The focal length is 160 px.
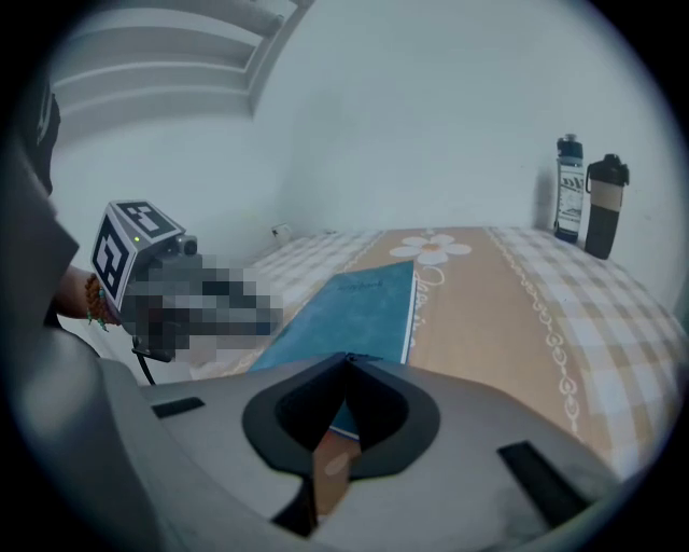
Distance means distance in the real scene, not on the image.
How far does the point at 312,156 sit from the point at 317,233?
324 millimetres

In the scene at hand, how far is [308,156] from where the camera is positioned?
0.564 m

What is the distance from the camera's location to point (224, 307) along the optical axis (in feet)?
0.401

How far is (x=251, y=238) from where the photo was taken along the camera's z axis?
27.15 inches

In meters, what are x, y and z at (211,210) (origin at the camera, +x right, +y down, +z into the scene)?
(-0.548, -0.255, 0.532)

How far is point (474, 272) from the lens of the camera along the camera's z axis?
0.221 m

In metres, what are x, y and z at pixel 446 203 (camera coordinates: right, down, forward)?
(0.307, -0.212, 0.425)

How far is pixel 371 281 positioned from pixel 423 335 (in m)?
0.092

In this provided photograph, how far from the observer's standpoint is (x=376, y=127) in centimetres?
40.8

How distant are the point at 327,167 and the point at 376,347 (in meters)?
0.634

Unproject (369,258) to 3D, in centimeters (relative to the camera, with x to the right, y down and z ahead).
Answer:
(5.6, -3.3, 36.2)

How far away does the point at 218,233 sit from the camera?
0.569 m

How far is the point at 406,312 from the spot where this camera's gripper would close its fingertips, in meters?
0.076

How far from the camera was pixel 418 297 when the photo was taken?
208mm

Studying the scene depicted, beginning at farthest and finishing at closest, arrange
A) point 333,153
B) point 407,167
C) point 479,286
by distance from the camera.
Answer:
1. point 333,153
2. point 407,167
3. point 479,286

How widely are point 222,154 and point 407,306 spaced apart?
0.899 m

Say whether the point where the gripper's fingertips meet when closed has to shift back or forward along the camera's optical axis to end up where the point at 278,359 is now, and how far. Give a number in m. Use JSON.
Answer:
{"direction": "forward", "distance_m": 0.040}

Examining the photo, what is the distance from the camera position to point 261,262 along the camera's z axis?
554mm

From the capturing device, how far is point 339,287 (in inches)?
9.29

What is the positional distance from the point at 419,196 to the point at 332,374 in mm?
533

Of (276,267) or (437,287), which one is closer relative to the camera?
(437,287)

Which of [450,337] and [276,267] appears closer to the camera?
[450,337]

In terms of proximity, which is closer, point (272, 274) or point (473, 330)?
point (473, 330)

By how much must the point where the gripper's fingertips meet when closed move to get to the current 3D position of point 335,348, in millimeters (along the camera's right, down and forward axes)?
(-2, 16, 33)

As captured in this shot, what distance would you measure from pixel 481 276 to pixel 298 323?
0.893ft

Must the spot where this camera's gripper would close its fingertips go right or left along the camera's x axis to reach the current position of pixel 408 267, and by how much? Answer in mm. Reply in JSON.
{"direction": "right", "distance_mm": 91}

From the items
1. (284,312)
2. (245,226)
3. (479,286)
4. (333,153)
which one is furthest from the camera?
(245,226)
